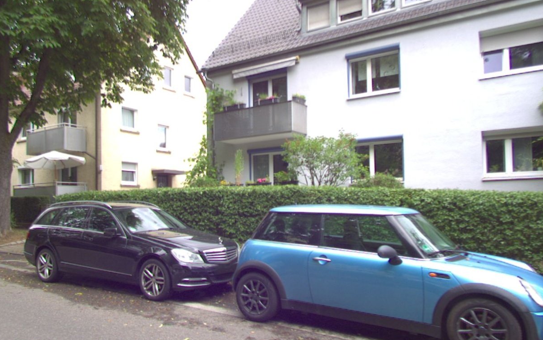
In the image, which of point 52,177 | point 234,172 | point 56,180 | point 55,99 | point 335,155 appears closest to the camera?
point 335,155

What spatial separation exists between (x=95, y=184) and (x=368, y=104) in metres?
14.6

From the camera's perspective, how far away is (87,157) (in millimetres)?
23048

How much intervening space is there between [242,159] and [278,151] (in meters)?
1.67

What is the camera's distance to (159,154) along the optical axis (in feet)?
85.1

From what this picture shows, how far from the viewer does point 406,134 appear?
48.0 feet

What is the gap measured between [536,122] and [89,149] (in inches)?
766

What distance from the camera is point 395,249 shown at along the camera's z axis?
4.63 m

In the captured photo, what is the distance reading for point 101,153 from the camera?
22.5 metres

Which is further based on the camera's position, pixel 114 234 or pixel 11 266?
pixel 11 266

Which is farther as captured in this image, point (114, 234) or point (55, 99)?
point (55, 99)

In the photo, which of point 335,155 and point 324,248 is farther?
point 335,155

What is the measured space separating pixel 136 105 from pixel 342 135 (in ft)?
46.8

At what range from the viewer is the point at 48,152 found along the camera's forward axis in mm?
22709

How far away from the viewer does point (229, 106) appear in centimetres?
1688

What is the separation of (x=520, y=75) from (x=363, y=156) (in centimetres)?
475

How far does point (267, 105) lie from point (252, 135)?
1.18 meters

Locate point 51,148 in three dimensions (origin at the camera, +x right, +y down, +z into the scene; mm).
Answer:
(-11397, -1090, 22450)

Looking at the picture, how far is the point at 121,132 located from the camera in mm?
23599

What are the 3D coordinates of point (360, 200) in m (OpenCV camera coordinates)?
(1.47, 0.51, 7.64)

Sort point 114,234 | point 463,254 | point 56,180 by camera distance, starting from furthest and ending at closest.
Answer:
point 56,180 → point 114,234 → point 463,254

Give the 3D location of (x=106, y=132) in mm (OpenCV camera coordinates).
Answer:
(-8539, -1895, 22772)

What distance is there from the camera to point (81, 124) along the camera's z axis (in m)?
23.4
